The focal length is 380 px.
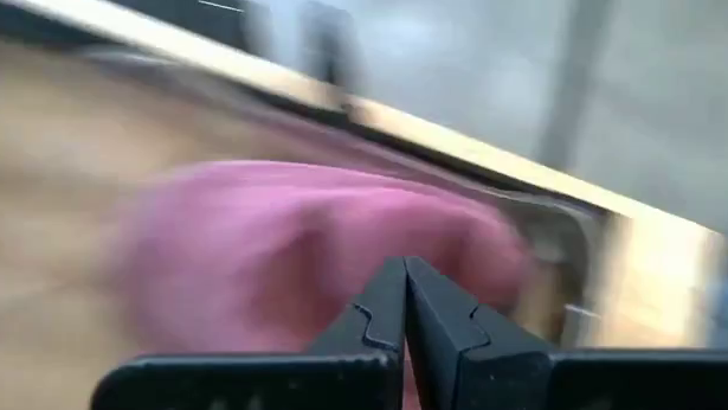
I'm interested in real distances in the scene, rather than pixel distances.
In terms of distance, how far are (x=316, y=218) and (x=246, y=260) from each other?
35mm

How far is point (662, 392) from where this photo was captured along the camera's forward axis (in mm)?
34

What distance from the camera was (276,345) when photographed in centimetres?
16.1

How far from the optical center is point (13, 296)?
8.99 inches

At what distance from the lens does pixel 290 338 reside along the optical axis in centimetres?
16.3

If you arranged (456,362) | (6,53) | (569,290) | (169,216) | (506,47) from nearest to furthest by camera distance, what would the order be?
(456,362) → (169,216) → (6,53) → (569,290) → (506,47)

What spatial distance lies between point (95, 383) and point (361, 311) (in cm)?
24.7

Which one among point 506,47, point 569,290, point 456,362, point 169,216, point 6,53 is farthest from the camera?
point 506,47

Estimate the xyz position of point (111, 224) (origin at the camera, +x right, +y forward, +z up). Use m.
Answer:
(-0.158, 0.241, -0.012)

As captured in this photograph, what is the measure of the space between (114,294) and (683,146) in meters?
1.550

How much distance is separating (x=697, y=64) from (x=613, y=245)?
4.534 feet

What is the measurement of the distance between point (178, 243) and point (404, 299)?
155 mm

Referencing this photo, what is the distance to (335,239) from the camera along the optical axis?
167mm

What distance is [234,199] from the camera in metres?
0.191

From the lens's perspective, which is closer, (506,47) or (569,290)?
(569,290)

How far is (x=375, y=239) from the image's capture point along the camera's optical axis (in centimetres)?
16.7

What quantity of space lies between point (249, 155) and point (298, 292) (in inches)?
4.81

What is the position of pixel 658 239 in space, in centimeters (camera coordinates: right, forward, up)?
(24.3, 30.6, -2.9)

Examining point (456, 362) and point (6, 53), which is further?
point (6, 53)

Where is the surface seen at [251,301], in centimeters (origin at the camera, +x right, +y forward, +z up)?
(-4.8, 16.3, -4.1)

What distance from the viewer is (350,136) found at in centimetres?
26.3

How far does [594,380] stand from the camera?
3.4 cm
